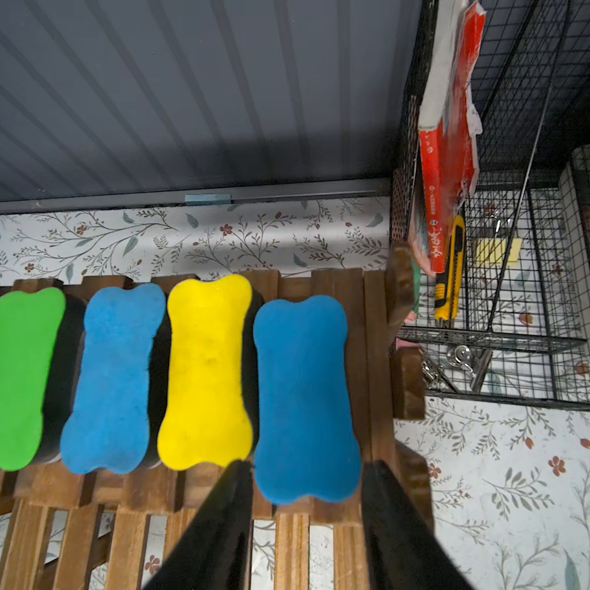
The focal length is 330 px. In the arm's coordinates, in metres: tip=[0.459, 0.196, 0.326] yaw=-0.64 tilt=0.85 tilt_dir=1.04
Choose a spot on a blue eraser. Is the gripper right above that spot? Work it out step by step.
Blue eraser: at (304, 387)
Where the gripper would land: (320, 468)
Error right in the image ≈ -0.006 m
Error up in the image ≈ 0.027 m
Image right, in the arm's axes = (cos(yaw), sin(yaw)) = (cos(-0.64), sin(-0.64)) = (0.802, -0.597)
Image up, in the arm's axes = (-sin(yaw), cos(yaw)) = (0.597, 0.802)
Move = error right × image right + error up × image up = -0.006 × (0.802, -0.597) + 0.027 × (0.597, 0.802) = (0.011, 0.025) m
New position = tip + move = (0.459, 0.196) + (0.011, 0.025) = (0.470, 0.221) m
Length of the move = √(0.011² + 0.025²) = 0.027 m
Lined up (within 0.02 m)? 0.027 ≥ 0.02, so no
